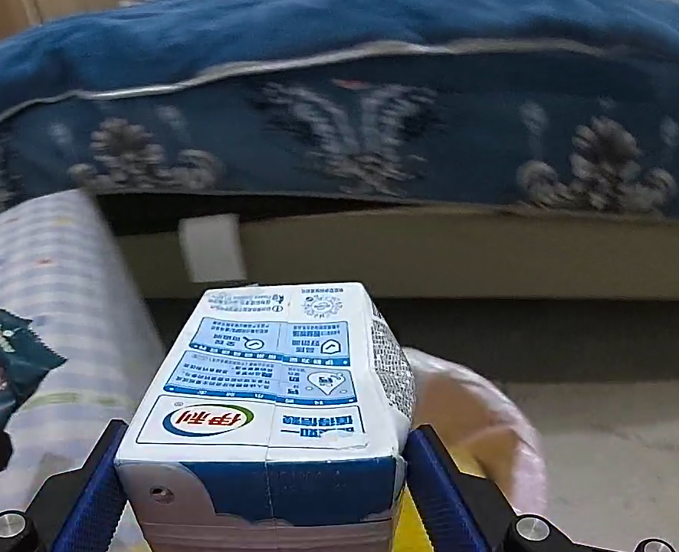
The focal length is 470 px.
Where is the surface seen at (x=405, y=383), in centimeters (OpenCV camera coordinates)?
(2.0, 3.2, 13.7)

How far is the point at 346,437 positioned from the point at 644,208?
23.71 inches

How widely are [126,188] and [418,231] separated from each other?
0.403 m

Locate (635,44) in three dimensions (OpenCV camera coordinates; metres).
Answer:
(0.333, -0.255, 0.398)

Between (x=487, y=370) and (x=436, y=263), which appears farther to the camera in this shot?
(x=487, y=370)

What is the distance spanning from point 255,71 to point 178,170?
181 millimetres

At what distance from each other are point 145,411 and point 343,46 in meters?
0.442

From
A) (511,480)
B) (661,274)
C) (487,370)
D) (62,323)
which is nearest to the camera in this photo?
(62,323)

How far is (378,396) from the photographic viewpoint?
0.121 metres

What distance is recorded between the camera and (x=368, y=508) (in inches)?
3.94

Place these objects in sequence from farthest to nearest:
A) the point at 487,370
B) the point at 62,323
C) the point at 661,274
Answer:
the point at 487,370
the point at 661,274
the point at 62,323

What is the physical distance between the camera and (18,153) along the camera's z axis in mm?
563

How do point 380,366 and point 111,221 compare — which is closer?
point 380,366

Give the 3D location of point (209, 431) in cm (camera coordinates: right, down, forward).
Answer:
(-3.0, 3.6, 10.3)

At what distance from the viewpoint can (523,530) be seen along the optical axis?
0.072m

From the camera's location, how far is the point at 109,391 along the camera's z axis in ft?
0.939

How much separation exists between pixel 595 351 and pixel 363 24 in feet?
2.185

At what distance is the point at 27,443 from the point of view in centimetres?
22.2

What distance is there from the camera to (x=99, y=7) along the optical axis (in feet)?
5.094

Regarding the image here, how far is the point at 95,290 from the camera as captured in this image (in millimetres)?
384

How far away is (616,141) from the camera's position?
476 millimetres

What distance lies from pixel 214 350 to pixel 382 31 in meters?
0.417

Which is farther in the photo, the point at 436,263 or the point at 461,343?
the point at 461,343
